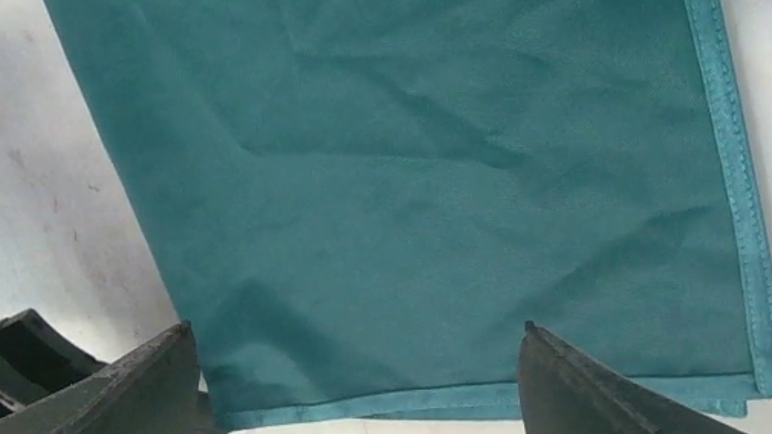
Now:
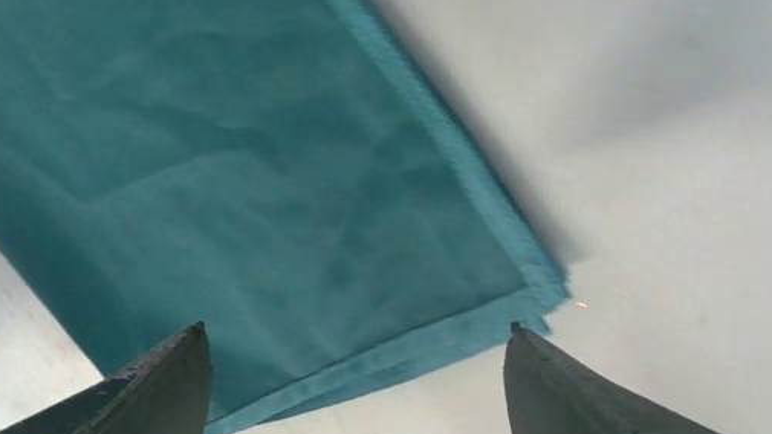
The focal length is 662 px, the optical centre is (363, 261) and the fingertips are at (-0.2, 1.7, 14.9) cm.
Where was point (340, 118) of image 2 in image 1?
[633, 178]
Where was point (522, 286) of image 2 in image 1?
[746, 373]
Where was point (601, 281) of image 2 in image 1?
out of view
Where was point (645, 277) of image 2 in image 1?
out of view
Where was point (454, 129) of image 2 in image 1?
[760, 229]
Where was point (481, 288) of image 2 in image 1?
[699, 363]
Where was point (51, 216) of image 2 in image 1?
[191, 152]
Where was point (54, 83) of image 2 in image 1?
[295, 32]
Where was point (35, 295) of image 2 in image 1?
[138, 224]
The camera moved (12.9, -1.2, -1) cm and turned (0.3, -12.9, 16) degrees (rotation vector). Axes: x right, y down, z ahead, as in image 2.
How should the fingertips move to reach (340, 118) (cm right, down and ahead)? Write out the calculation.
Match in image 1: (633, 178)
Lens distortion: small
Without the rotation = (633, 178) rotated by (-0.3, 12.9, -16) degrees = (786, 69)
Parallax in x = 786 - 340 = 446 px
Pixels from centre = 786 - 363 = 423 px
Depth = (focal length * move right - pixels from centre * move ahead) / parallax = (662 * 12.9 - 423 * (-1)) / 446 = (8539.8 - (-423)) / 446 = 8962.8 / 446 = 20.1 cm
Right of the camera = (x - centre x) * depth / focal length = (340 - 363) * 20.1 / 662 = -0.7 cm
Down from the camera = (y - centre y) * depth / focal length = (118 - 261) * 20.1 / 662 = -4.3 cm
From the fingertips = (right, down, depth) - fingertips = (-0.7, -4.3, 20.1) - (-0.2, 1.7, 14.9) = (-0.5, -6.0, 5.2) cm
Between the fingers? no
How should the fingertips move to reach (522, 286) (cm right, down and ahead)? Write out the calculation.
Match in image 1: (746, 373)
Lens distortion: small
Without the rotation = (746, 373) rotated by (-0.3, 12.9, -16) degrees = (999, 244)
Parallax in x = 999 - 522 = 477 px
Pixels from centre = 999 - 363 = 636 px
Depth = (focal length * move right - pixels from centre * move ahead) / parallax = (662 * 12.9 - 636 * (-1)) / 477 = (8539.8 - (-636)) / 477 = 9175.8 / 477 = 19.2 cm
Right of the camera = (x - centre x) * depth / focal length = (522 - 363) * 19.2 / 662 = 4.6 cm
Down from the camera = (y - centre y) * depth / focal length = (286 - 261) * 19.2 / 662 = 0.7 cm
From the fingertips = (right, down, depth) - fingertips = (4.6, 0.7, 19.2) - (-0.2, 1.7, 14.9) = (4.8, -1.0, 4.3) cm
Between the fingers? no
